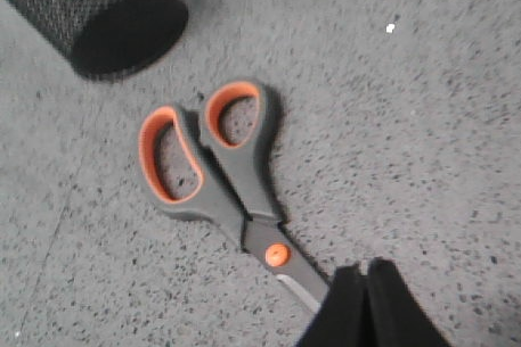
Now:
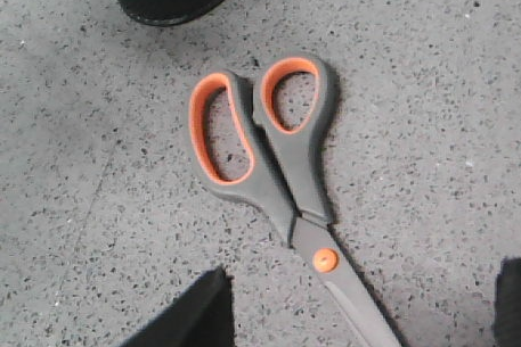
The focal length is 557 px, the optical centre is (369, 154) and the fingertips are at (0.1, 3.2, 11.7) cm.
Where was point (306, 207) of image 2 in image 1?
[255, 210]
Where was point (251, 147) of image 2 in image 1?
[199, 166]
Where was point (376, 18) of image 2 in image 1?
[309, 42]
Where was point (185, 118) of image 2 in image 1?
[136, 154]
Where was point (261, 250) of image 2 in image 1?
[217, 260]
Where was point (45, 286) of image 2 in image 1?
[6, 330]
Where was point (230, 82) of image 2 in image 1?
[176, 113]
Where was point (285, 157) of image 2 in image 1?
[232, 169]
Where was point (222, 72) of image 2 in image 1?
[168, 105]
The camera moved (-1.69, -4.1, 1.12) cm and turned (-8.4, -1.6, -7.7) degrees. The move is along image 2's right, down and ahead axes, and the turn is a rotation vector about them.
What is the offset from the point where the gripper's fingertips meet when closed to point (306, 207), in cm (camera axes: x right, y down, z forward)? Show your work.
In image 1: (255, 210)
Lens distortion: small
With the camera's turn undone = (255, 210) rotated by (8.4, 1.6, 7.7) degrees = (270, 114)
Shift in y = 114 - 207 = -93 px
Pixels from centre = 114 - 154 = -40 px
Depth = (focal length × move down - pixels from centre × move ahead) / shift = (557 × (-4.1) - (-40) × 1.12) / (-93) = (-2283.7 - (-44.8)) / (-93) = -2238.9 / (-93) = 24.1 cm
Right of the camera = (x - centre x) × depth / focal length = (306 - 369) × 24.1 / 557 = -2.7 cm
Down from the camera = (y - centre y) × depth / focal length = (207 - 154) × 24.1 / 557 = 2.3 cm
Offset = (right, down, depth) - fingertips = (-2.7, 2.3, 24.1) - (0.1, 3.2, 11.7) = (-2.8, -0.9, 12.4) cm
Between the fingers? no
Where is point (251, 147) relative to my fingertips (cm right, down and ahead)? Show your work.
In image 1: (199, 166)
Lens distortion: small
With the camera's turn undone = (199, 166) rotated by (8.4, 1.6, 7.7) degrees = (220, 62)
Shift in y = 62 - 147 = -85 px
Pixels from centre = 62 - 154 = -92 px
Depth = (focal length × move down - pixels from centre × move ahead) / shift = (557 × (-4.1) - (-92) × 1.12) / (-85) = (-2283.7 - (-103.04)) / (-85) = -2180.66 / (-85) = 25.7 cm
Right of the camera = (x - centre x) × depth / focal length = (251 - 369) × 25.7 / 557 = -5.4 cm
Down from the camera = (y - centre y) × depth / focal length = (147 - 154) × 25.7 / 557 = -0.3 cm
Offset = (right, down, depth) - fingertips = (-5.4, -0.3, 25.7) - (0.1, 3.2, 11.7) = (-5.5, -3.5, 14.0) cm
Between the fingers? no
